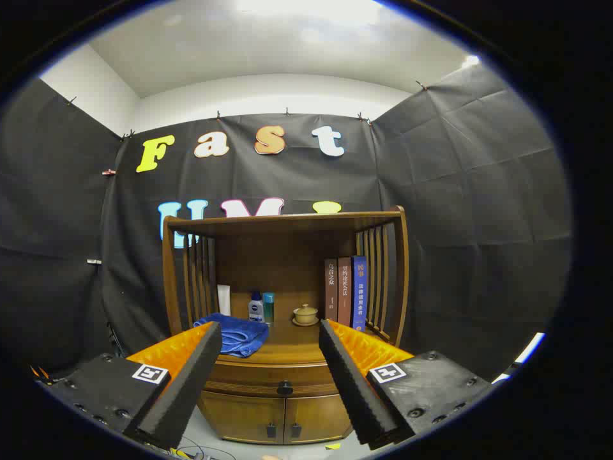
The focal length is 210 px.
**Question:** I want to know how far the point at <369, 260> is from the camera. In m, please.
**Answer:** 0.624

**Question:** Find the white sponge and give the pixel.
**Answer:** Not visible

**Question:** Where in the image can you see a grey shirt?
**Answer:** No grey shirt in view

